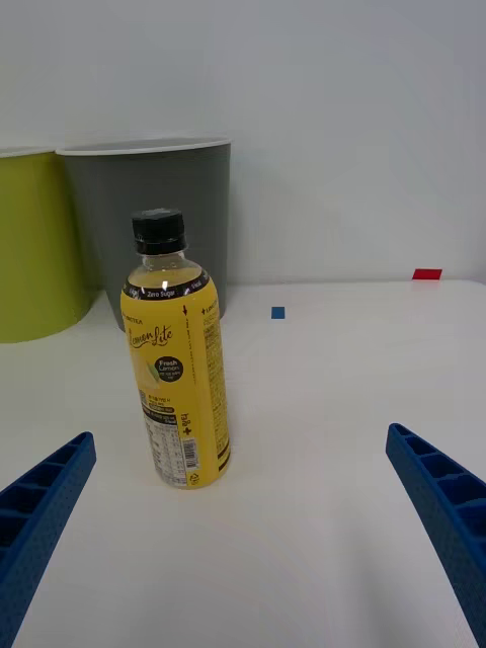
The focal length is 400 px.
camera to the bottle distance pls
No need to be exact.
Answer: 0.25 metres
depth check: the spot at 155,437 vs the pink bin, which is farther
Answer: I can't tell, because I don't see any pink bin.
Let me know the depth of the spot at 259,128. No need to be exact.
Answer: 0.55 metres
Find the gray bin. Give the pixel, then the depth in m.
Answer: 208,192, 0.44 metres
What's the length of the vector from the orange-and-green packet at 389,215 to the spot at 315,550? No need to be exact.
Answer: I can't tell, because I don't see any orange-and-green packet.
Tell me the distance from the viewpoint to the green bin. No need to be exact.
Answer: 0.48 metres
